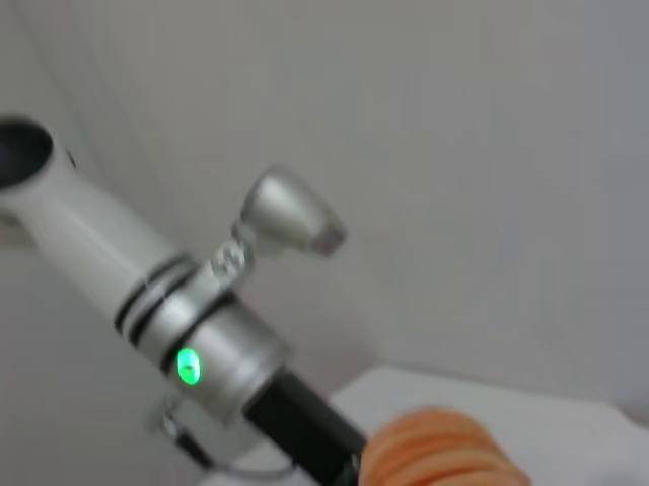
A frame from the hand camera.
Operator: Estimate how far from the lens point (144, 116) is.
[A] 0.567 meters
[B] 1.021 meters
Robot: [B] 1.021 meters
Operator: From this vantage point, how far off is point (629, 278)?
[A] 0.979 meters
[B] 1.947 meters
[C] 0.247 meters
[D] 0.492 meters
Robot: [D] 0.492 meters
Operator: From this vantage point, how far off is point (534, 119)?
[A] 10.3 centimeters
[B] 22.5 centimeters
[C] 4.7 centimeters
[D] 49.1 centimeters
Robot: [D] 49.1 centimeters
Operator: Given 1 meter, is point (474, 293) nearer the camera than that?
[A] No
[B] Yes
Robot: [B] Yes
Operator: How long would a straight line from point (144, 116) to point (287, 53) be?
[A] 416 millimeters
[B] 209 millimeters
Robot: [A] 416 millimeters
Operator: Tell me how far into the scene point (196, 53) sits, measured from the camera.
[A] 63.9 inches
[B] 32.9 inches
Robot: [B] 32.9 inches
